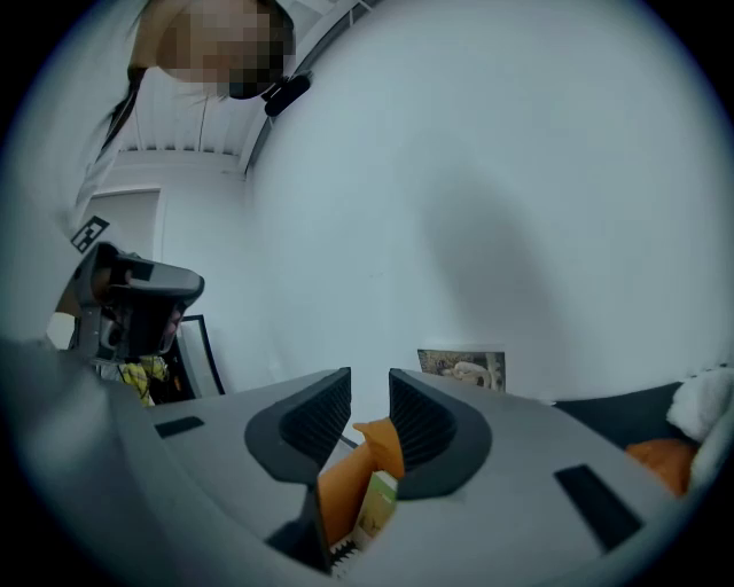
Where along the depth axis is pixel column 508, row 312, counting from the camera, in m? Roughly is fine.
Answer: Roughly 0.31 meters
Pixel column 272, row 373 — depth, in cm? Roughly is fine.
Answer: Roughly 166 centimeters
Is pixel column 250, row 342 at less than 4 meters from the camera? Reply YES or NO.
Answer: YES
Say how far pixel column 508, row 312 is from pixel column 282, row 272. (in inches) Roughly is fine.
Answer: Roughly 47 inches
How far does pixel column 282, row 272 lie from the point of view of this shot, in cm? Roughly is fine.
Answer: Roughly 110 centimeters
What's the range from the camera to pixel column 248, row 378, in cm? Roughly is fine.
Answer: Roughly 153 centimeters
